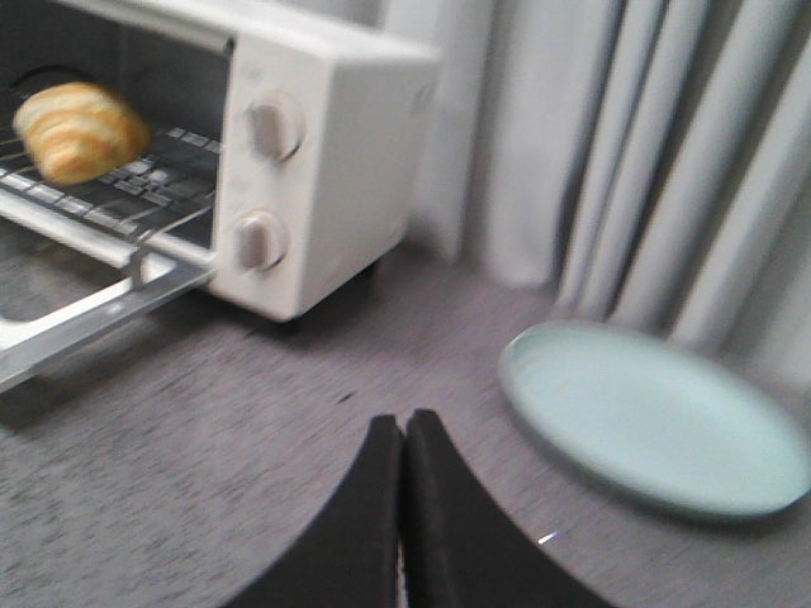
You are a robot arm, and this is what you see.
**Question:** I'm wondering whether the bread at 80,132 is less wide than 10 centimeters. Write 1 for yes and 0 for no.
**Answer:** 1

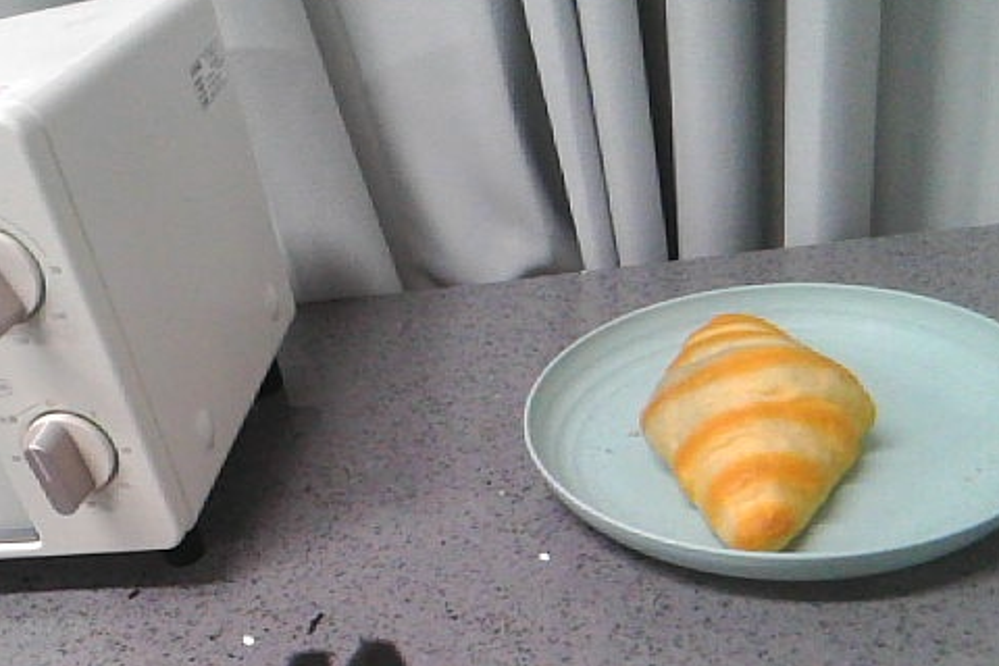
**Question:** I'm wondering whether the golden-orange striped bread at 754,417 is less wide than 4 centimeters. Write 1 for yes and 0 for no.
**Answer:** 0

